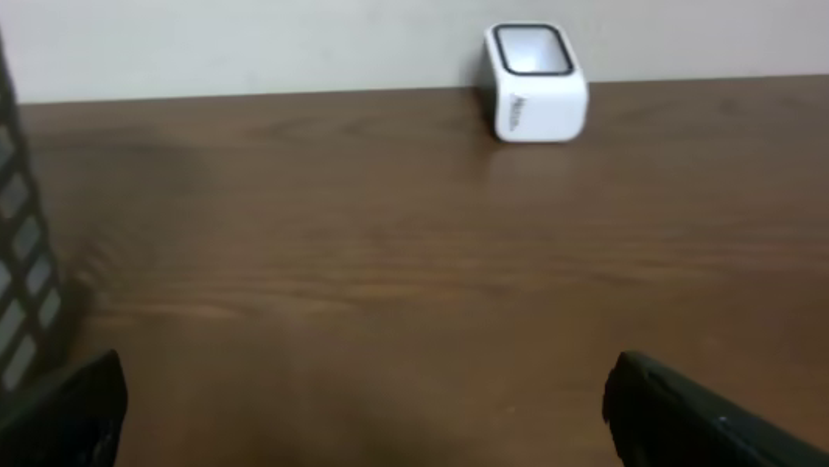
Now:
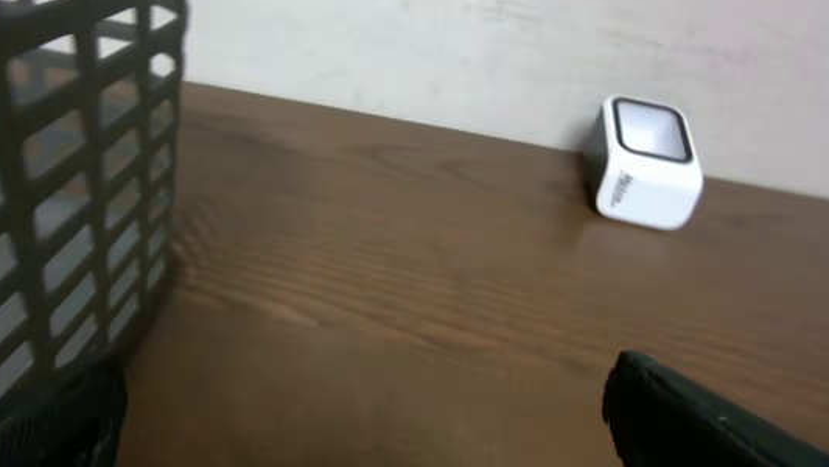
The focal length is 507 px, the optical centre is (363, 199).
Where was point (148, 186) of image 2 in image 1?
[4, 223]
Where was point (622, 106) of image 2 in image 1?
[503, 33]
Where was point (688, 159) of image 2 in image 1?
[570, 70]
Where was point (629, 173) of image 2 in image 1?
[520, 95]
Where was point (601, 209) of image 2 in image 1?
[501, 136]
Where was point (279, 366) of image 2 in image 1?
[209, 367]
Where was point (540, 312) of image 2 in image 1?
[458, 248]
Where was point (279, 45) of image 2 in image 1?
[153, 44]
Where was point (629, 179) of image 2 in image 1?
[521, 101]
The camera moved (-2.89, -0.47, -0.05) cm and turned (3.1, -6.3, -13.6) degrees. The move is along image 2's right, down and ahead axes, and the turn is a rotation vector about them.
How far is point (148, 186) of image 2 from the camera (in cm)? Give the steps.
In image 1: (4, 223)
Lens distortion: small
Without the rotation = (4, 223) rotated by (-3.1, 6.3, 13.6) degrees = (83, 175)
Shift in x = 83 − 148 = -65 px
Pixels from centre = 83 − 363 = -280 px
Depth = (focal length × move right − pixels from centre × move ahead) ÷ shift = (507 × (-2.89) − (-280) × (-0.05)) ÷ (-65) = (-1465.23 − 14) ÷ (-65) = -1479.23 ÷ (-65) = 22.8 cm
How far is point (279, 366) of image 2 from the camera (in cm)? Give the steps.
In image 1: (209, 367)
Lens distortion: small
Without the rotation = (209, 367) rotated by (-3.1, 6.3, 13.6) degrees = (228, 358)
Shift in x = 228 − 279 = -51 px
Pixels from centre = 228 − 363 = -135 px
Depth = (focal length × move right − pixels from centre × move ahead) ÷ shift = (507 × (-2.89) − (-135) × (-0.05)) ÷ (-51) = (-1465.23 − 6.75) ÷ (-51) = -1471.98 ÷ (-51) = 28.9 cm
